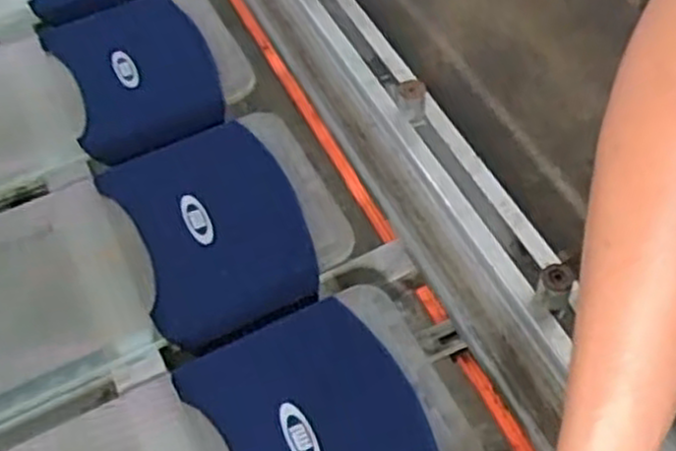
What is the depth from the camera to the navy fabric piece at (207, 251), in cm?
69.9
